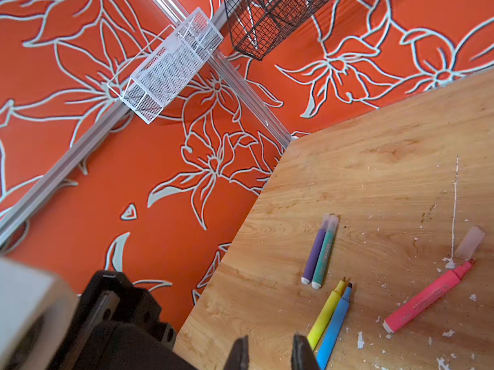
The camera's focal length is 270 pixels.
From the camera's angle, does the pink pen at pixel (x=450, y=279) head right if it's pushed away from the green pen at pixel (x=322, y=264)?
yes
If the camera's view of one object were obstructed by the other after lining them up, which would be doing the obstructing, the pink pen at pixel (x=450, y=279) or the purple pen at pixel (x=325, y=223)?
the pink pen
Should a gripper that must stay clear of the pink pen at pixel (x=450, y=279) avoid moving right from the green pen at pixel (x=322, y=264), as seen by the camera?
yes
